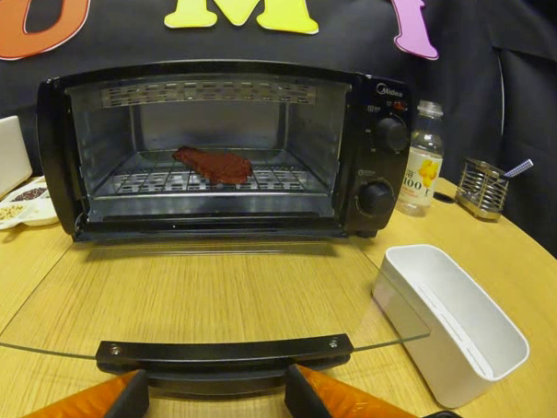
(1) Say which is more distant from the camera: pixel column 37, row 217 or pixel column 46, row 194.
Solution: Pixel column 46, row 194
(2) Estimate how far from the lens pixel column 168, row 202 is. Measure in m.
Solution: Approximately 0.268 m
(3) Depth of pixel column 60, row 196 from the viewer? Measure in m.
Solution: Approximately 0.213 m
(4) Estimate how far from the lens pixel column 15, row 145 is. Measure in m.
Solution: Approximately 0.363 m
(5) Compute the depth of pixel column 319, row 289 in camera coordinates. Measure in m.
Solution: Approximately 0.230 m
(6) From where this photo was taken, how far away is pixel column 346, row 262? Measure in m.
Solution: Approximately 0.271 m
